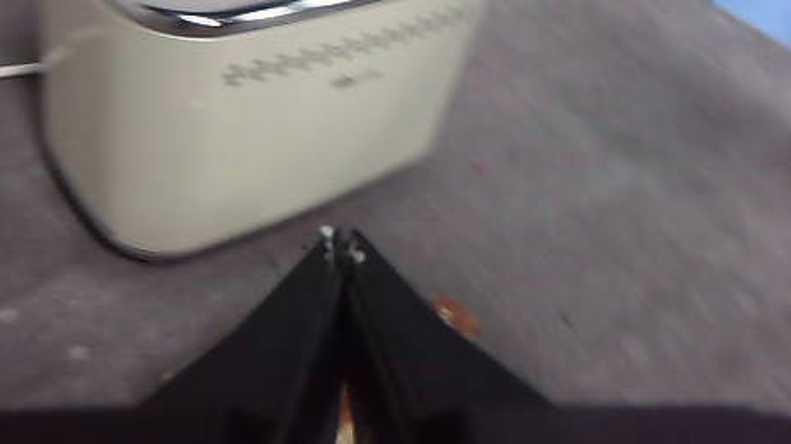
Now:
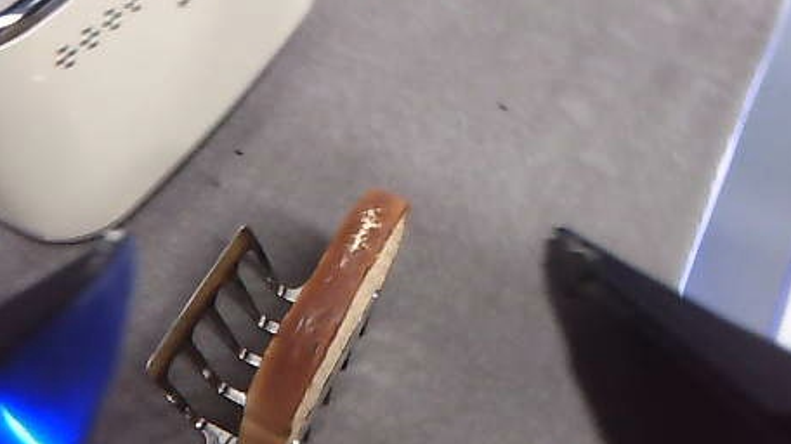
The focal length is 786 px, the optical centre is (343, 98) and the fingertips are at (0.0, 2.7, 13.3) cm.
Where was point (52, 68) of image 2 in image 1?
[218, 79]
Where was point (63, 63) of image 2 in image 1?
[228, 79]
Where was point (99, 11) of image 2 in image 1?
[275, 51]
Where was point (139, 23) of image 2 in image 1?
[299, 81]
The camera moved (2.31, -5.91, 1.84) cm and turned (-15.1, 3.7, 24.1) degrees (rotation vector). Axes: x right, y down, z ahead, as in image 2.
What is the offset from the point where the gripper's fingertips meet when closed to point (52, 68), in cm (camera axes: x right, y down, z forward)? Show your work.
Same point in image 1: (218, 79)
Lens distortion: small
Without the rotation = (218, 79) rotated by (15.1, -3.7, -24.1) degrees = (121, -62)
Shift in y = -62 - 68 = -130 px
Pixels from centre = -62 - 98 = -160 px
Depth = (focal length × move down - pixels from centre × move ahead) / shift = (786 × (-5.91) - (-160) × 1.84) / (-130) = (-4645.26 - (-294.4)) / (-130) = -4350.86 / (-130) = 33.5 cm
Right of the camera = (x - centre x) × depth / focal length = (52 - 343) × 33.5 / 786 = -12.4 cm
Down from the camera = (y - centre y) × depth / focal length = (68 - 98) × 33.5 / 786 = -1.3 cm
From the fingertips = (right, down, depth) - fingertips = (-12.4, -1.3, 33.5) - (0.0, 2.7, 13.3) = (-12.4, -4.0, 20.2) cm
Is that point where the fingertips would close? no
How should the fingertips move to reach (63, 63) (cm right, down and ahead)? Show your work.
Same point in image 1: (228, 79)
Lens distortion: small
Without the rotation = (228, 79) rotated by (15.1, -3.7, -24.1) degrees = (130, -67)
Shift in y = -67 - 63 = -130 px
Pixels from centre = -67 - 98 = -165 px
Depth = (focal length × move down - pixels from centre × move ahead) / shift = (786 × (-5.91) - (-165) × 1.84) / (-130) = (-4645.26 - (-303.6)) / (-130) = -4341.66 / (-130) = 33.4 cm
Right of the camera = (x - centre x) × depth / focal length = (63 - 343) × 33.4 / 786 = -11.9 cm
Down from the camera = (y - centre y) × depth / focal length = (63 - 98) × 33.4 / 786 = -1.5 cm
From the fingertips = (right, down, depth) - fingertips = (-11.9, -1.5, 33.4) - (0.0, 2.7, 13.3) = (-11.9, -4.2, 20.1) cm
Is that point where the fingertips would close? no
